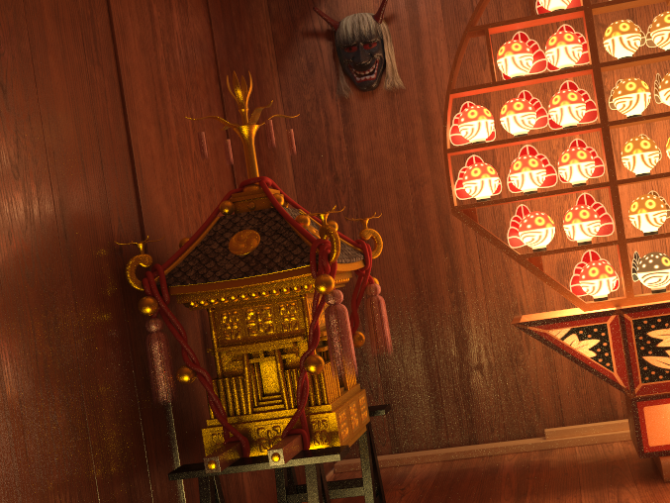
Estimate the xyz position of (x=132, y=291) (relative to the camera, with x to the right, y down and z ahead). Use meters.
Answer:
(-0.55, 0.11, 2.43)

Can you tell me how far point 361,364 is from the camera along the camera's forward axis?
13.3 ft

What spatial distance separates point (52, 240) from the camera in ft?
6.91

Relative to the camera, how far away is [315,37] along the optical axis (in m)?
4.10

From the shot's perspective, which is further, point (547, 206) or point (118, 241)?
point (547, 206)

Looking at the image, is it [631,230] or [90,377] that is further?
[631,230]

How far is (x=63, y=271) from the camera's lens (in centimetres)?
213

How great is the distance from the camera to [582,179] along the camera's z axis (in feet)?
10.6

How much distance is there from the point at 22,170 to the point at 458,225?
2286 millimetres

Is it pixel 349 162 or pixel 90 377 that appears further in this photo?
pixel 349 162

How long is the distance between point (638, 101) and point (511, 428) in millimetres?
1579

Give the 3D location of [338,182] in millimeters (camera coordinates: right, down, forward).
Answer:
(21, -318, 4078)

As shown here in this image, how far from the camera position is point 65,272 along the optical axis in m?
2.14

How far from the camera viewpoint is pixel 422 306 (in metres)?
3.99

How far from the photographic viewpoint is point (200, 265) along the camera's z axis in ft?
7.91

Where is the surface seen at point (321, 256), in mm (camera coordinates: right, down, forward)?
(-34, 14, 2268)

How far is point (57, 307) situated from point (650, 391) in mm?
2034

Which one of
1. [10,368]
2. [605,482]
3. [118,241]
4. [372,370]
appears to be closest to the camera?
[10,368]

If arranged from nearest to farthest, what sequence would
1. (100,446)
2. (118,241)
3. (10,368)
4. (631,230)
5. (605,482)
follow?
(10,368) → (100,446) → (118,241) → (605,482) → (631,230)

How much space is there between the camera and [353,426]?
8.19ft

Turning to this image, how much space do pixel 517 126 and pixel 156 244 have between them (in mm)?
1444

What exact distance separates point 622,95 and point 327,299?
5.16 feet

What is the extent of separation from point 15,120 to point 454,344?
2.40 m
